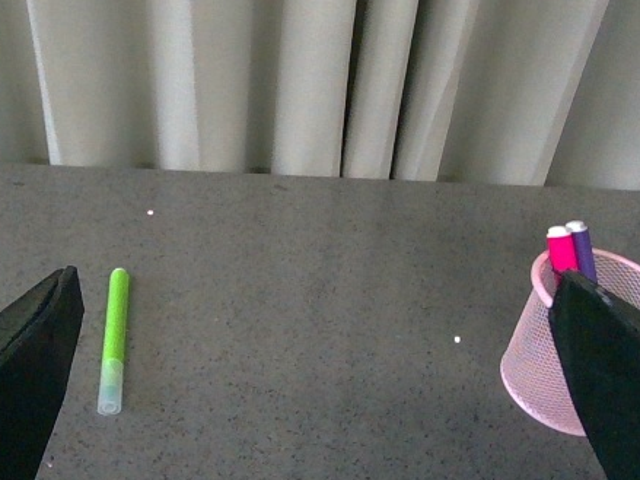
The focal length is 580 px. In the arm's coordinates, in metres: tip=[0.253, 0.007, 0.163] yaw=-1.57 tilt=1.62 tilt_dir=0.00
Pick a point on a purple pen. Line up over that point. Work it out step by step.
Purple pen: pixel (579, 245)
Where the gripper would land: below the picture
Offset right in the picture ≈ 0.201 m
Offset up in the picture ≈ 0.226 m
Picture right, in the arm's axes = (cos(yaw), sin(yaw)) = (cos(-1.57), sin(-1.57)) = (0.001, -1.000)
Picture up, in the arm's axes = (-sin(yaw), cos(yaw)) = (1.000, 0.001)
Move = offset right * picture right + offset up * picture up = 0.201 * (0.001, -1.000) + 0.226 * (1.000, 0.001) = (0.226, -0.201) m
Goal = tip + move = (0.253, 0.007) + (0.226, -0.201) = (0.479, -0.194) m
Distance to move = sqrt(0.226^2 + (-0.201)^2) = 0.302 m
Lined up before the move (within 0.02 m)? 0.302 >= 0.02, so no
